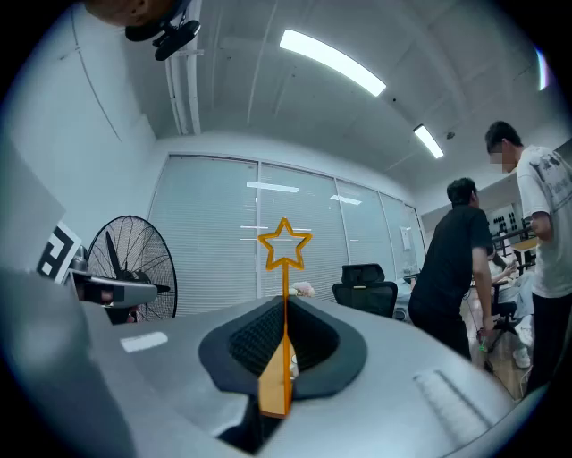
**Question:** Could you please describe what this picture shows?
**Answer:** A fisheye view of an office-like room shows a gripper in front of a grey surface, with furniture and people around the room.

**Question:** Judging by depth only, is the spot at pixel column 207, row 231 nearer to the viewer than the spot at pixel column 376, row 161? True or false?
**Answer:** true

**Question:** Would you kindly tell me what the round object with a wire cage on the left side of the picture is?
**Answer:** It is a black fan.

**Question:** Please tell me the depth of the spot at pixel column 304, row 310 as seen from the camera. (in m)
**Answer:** 0.08 m

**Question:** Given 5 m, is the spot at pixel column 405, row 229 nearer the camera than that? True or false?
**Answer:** true

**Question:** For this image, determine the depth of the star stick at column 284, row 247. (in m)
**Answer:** 1.36 m

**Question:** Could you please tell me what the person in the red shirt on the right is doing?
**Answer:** Nobody there wears red; the shirts are black and white.

